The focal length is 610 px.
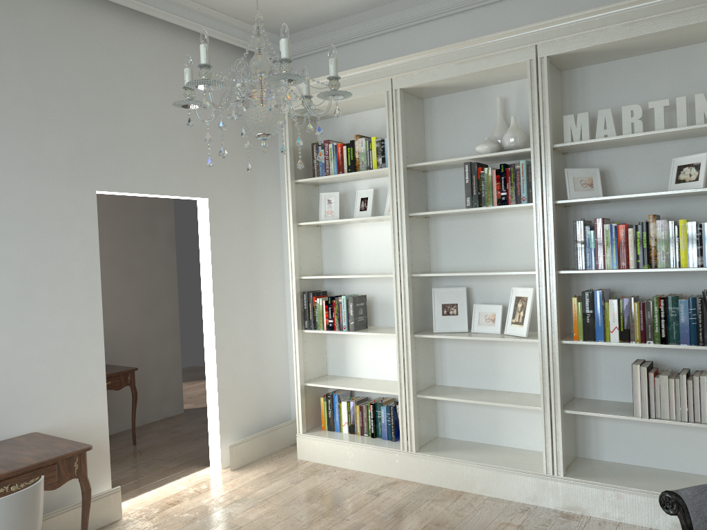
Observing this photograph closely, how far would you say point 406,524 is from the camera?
137 inches

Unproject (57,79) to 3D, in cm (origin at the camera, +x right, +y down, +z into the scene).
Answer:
(-172, -108, 356)

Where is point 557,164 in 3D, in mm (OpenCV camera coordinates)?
(1235, -608, 3706)

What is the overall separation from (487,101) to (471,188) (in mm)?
688

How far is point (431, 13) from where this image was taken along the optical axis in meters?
4.28

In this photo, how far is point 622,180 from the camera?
144 inches

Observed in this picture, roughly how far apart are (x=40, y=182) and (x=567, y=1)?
3330 mm

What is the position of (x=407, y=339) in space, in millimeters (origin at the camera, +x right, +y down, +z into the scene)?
(359, 503, 4110)

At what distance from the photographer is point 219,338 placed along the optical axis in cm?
454

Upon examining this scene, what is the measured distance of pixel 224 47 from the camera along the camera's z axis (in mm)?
4665

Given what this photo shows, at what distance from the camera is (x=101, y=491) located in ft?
12.2

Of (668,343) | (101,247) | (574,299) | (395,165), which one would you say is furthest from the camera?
(101,247)

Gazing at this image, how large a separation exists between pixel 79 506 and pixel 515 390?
276 centimetres

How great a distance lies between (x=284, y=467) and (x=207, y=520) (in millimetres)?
934

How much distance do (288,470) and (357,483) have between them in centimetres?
59

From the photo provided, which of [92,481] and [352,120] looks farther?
[352,120]

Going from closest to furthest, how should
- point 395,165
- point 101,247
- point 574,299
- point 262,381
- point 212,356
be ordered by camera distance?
1. point 574,299
2. point 395,165
3. point 212,356
4. point 262,381
5. point 101,247

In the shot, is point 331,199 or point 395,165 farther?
point 331,199

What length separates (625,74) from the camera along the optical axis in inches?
143

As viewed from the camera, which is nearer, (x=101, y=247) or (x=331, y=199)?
(x=331, y=199)

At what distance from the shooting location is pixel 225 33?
4.51 metres

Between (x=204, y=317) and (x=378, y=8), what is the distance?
8.57 ft

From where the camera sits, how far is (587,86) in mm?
3749
